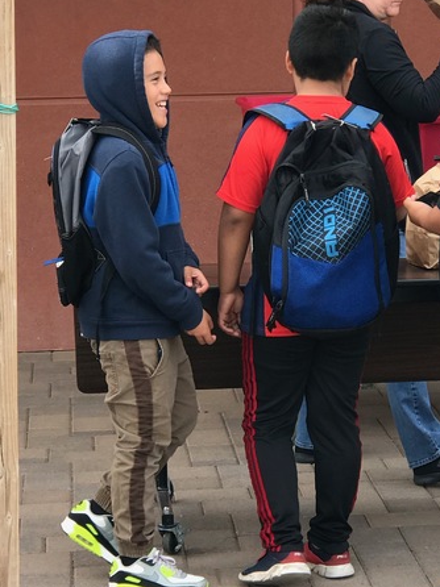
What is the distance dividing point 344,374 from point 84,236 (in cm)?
93

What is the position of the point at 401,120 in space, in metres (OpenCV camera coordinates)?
(0.66, -0.63, 5.50)

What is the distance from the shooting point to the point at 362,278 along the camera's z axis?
180 inches

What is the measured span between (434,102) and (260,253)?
1.05 m

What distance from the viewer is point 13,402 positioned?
3197mm

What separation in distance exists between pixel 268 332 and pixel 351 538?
102cm

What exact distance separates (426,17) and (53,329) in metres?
2.60

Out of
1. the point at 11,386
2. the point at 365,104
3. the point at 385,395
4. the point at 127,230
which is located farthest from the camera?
the point at 385,395

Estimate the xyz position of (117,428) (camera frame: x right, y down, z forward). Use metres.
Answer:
(-0.32, 0.42, 4.72)

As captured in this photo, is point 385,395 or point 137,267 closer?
point 137,267

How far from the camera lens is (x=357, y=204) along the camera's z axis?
449 centimetres

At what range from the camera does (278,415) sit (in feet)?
15.8

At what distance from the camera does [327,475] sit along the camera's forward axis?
15.9 feet

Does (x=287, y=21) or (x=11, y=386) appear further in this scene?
(x=287, y=21)

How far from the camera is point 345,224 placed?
448 centimetres

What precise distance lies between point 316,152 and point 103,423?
2.65m

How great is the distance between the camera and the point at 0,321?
316cm

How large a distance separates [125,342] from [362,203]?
831 mm

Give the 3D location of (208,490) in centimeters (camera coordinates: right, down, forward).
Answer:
(-4, 76, 585)

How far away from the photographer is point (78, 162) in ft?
14.8

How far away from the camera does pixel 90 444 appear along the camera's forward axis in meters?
6.49

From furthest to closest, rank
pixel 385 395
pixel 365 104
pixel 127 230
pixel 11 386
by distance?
pixel 385 395, pixel 365 104, pixel 127 230, pixel 11 386

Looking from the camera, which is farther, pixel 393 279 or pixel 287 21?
pixel 287 21
